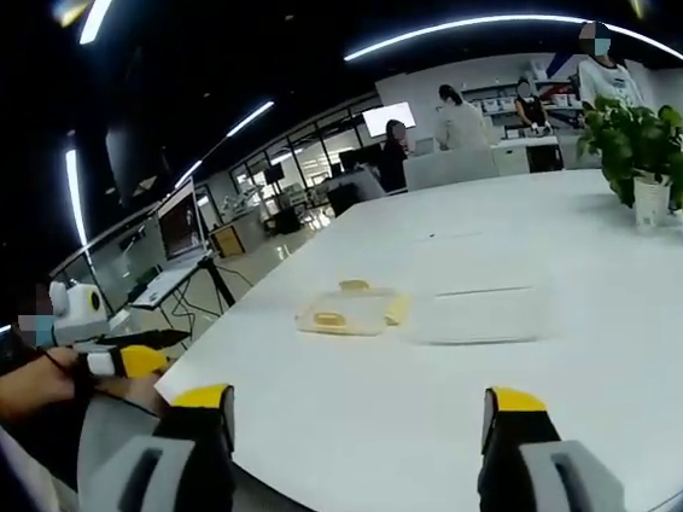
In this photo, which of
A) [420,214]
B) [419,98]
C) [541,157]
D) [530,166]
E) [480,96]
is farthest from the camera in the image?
[419,98]

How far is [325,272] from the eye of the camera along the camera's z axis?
0.625 m

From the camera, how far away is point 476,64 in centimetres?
307.1

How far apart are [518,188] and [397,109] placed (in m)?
2.329

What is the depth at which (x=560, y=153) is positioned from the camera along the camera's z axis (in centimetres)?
219.9

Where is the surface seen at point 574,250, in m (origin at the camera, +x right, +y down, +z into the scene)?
(0.419, -0.016, 0.312)

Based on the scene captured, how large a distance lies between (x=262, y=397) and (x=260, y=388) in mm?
22

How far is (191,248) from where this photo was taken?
71.7 cm

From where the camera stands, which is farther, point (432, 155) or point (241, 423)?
point (432, 155)

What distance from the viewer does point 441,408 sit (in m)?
0.204

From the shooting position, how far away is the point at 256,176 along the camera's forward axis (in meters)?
5.121

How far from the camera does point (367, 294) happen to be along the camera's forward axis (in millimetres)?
458

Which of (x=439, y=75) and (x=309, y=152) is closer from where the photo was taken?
(x=439, y=75)

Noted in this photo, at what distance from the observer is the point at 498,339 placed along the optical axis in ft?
0.817

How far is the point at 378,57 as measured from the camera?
10.657 ft

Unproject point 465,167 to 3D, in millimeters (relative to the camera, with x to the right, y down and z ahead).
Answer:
(575, -426, 1041)

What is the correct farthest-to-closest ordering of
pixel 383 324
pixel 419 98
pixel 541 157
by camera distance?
pixel 419 98
pixel 541 157
pixel 383 324

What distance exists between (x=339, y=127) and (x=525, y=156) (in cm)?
377.9

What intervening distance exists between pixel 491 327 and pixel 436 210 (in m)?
0.567

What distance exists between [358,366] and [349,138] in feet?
17.040

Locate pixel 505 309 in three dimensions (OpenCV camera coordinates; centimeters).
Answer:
(22.1, 7.1, 28.7)

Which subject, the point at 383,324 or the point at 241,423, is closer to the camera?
the point at 241,423

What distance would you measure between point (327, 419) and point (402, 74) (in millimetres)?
5130
